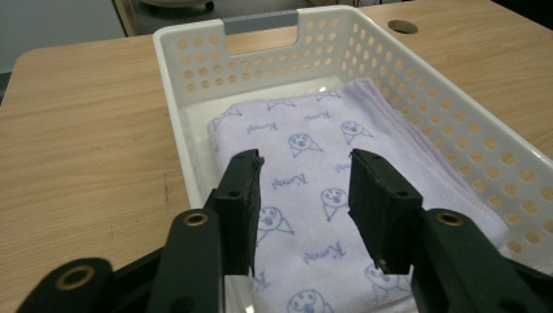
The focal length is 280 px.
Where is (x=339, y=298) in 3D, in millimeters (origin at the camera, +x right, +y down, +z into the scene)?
(37, 83, 165)

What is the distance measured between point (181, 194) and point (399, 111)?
0.22 m

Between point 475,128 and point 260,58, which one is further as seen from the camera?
point 260,58

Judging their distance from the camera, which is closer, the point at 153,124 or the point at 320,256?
the point at 320,256

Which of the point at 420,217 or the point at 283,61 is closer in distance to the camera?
the point at 420,217

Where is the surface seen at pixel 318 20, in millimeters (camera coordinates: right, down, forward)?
(45, -145, 300)

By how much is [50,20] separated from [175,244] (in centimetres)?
138.8

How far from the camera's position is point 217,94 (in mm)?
315

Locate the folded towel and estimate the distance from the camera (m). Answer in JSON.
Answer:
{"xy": [326, 176], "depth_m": 0.221}

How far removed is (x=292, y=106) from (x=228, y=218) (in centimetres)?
21.1

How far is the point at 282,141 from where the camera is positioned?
24.2cm

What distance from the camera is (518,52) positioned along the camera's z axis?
424 mm

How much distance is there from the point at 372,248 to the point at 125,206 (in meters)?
0.21

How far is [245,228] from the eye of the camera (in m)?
0.08

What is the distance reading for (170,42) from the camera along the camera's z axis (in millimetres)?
259

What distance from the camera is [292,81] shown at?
34.1cm

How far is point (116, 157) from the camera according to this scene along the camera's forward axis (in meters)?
0.26

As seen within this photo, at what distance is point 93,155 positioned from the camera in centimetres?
26.4
